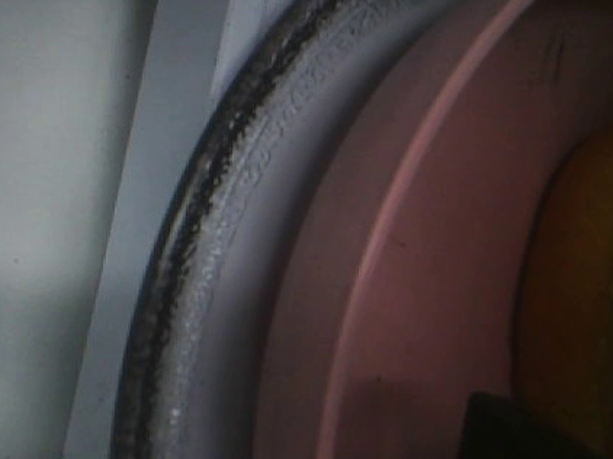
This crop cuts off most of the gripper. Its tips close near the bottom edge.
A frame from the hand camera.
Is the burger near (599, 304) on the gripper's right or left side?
right
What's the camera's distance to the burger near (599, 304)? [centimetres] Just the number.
16.6
